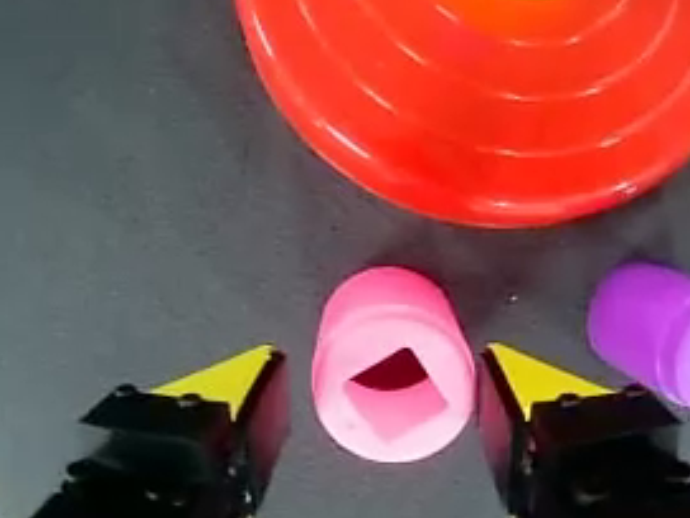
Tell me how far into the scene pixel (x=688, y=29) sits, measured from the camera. 0.122 meters.
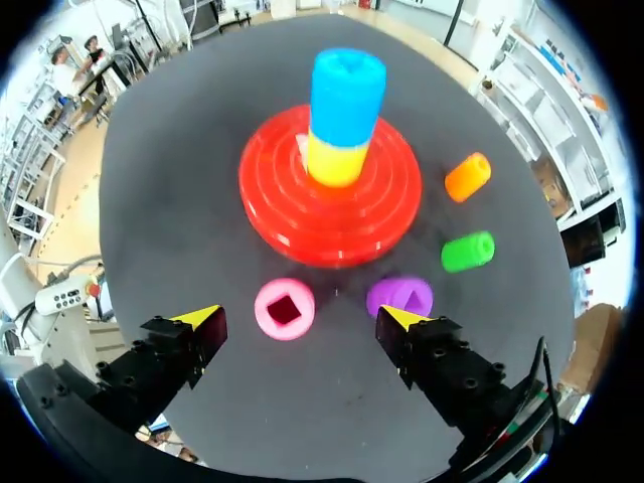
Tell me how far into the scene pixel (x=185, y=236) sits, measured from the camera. 0.182 meters.
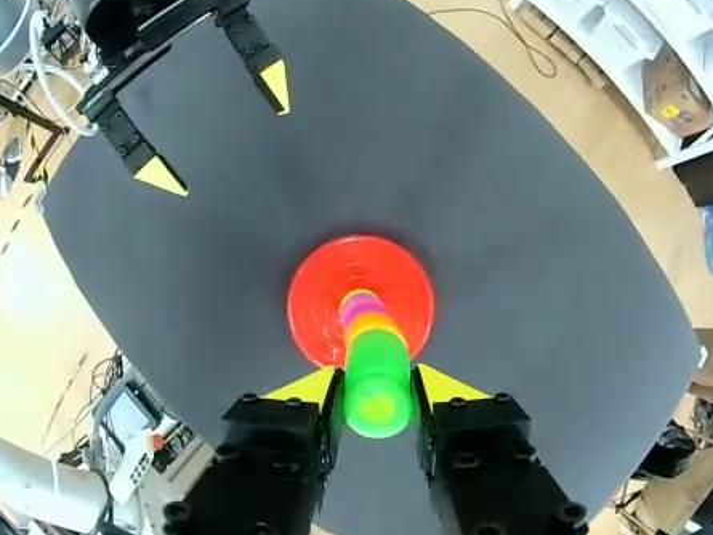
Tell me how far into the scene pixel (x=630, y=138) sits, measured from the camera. 1.146 meters.
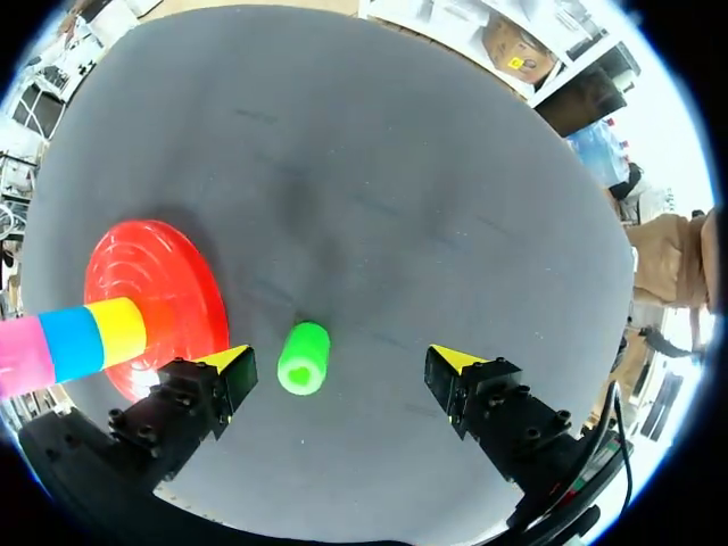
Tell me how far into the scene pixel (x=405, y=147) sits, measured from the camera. 0.168 meters.
